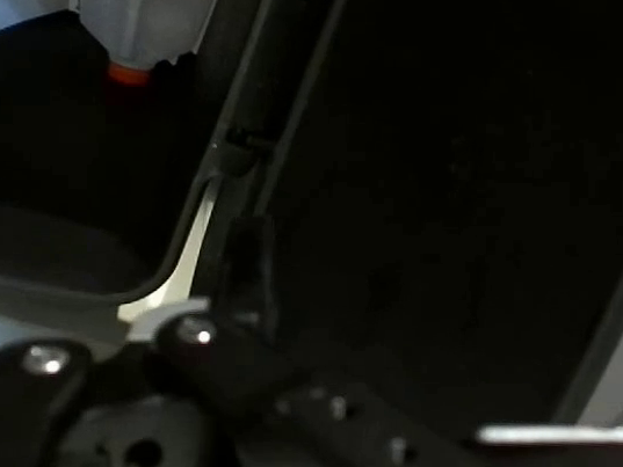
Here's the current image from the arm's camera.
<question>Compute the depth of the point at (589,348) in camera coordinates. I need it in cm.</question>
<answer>18.5</answer>
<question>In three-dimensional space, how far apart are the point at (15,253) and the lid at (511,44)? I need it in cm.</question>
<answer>34.9</answer>
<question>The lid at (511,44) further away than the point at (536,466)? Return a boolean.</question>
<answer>True</answer>
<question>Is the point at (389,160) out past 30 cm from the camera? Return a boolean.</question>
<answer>True</answer>
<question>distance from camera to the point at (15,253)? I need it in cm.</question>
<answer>52.1</answer>
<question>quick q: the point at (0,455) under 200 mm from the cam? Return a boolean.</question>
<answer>True</answer>
